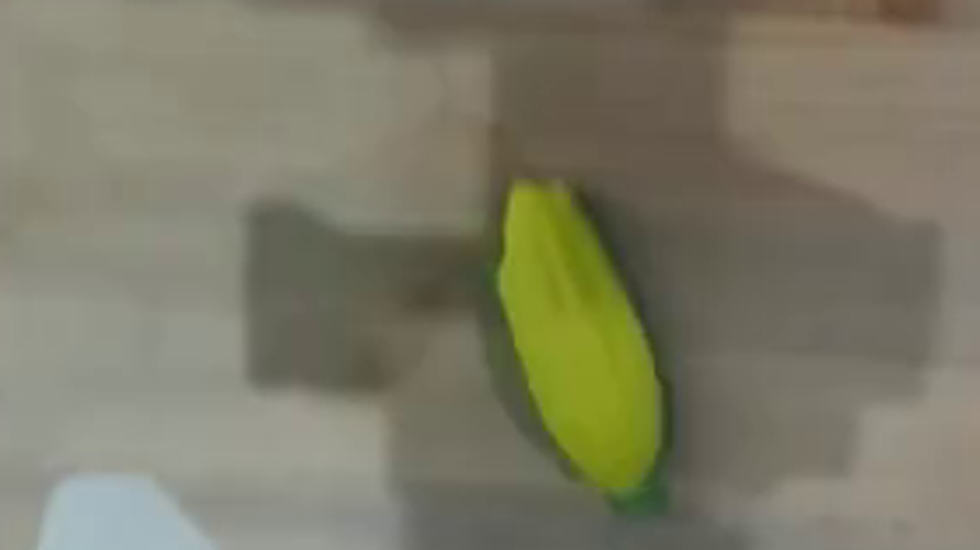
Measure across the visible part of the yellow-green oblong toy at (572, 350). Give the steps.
Real span ≈ 3.5 cm
Edge pixels: (517, 373), (643, 321)
Span in pixels = √((643 − 517)² + (373 − 321)²) = 136 px
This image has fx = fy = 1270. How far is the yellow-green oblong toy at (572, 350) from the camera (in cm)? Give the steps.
Depth = focal length × real span ÷ span in pixels = 1270 × 3.5 ÷ 136 = 32.7 cm
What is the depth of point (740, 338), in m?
0.355
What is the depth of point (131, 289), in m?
0.352
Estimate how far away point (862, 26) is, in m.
0.343
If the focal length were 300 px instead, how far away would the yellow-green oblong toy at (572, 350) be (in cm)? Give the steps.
Depth = focal length × real span ÷ span in pixels = 300 × 3.5 ÷ 136 = 7.7 cm
